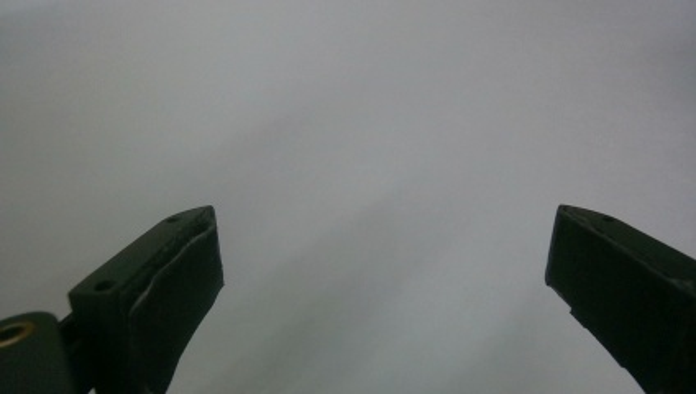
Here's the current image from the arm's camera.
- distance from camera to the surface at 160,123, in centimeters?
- The camera is 20.8 centimeters from the surface at 160,123.
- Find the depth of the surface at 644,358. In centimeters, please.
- Somewhere near 6.7 centimeters.
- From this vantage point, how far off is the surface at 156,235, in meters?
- Approximately 0.076 meters.
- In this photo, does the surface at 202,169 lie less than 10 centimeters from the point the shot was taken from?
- No
